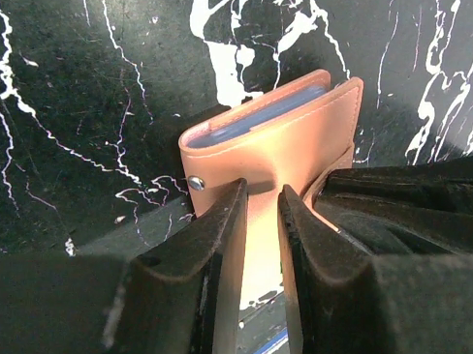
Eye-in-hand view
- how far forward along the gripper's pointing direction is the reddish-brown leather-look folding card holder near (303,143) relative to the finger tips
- 1.5 centimetres
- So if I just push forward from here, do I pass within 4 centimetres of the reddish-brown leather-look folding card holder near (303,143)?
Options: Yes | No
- Yes
